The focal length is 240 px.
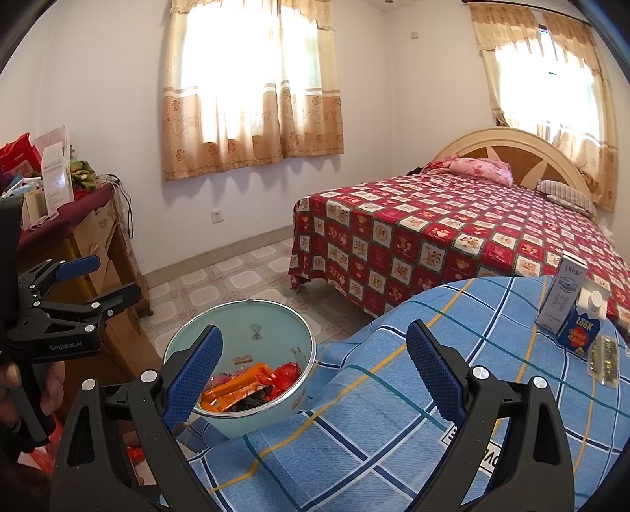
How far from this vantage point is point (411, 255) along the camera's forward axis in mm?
727

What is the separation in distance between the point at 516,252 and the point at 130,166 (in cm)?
191.0

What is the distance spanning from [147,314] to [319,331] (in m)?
1.04

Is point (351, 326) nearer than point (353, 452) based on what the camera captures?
No

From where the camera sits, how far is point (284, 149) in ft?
5.65

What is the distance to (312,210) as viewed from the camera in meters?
1.08

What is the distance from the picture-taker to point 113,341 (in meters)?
0.42

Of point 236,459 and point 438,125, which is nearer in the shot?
point 236,459

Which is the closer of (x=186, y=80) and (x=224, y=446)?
(x=224, y=446)

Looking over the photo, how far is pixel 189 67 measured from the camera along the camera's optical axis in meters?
1.08

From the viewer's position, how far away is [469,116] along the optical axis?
178.9cm

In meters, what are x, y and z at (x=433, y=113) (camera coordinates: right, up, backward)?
(1.355, 1.604, -2.095)

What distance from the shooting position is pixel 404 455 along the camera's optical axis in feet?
0.50

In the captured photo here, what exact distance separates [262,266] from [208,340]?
1643mm

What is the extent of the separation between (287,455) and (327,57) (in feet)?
7.96

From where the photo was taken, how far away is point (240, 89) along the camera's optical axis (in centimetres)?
134.2

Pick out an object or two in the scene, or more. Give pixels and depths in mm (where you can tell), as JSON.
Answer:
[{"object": "white carton", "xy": [561, 299]}, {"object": "pale green enamel basin", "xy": [252, 319], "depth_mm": 410}, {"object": "small gold packet", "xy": [603, 357]}, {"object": "blue carton", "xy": [585, 327]}, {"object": "red patterned cover", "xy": [433, 236], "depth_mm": 641}, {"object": "blue plaid cloth", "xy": [394, 386], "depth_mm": 223}]

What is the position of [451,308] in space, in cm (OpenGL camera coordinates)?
(21.7, -7.8, -32.7)
